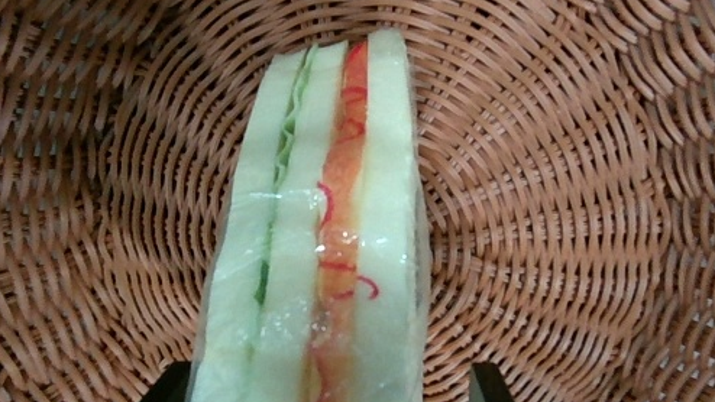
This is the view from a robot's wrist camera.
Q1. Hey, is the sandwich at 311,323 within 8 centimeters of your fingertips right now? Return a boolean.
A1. True

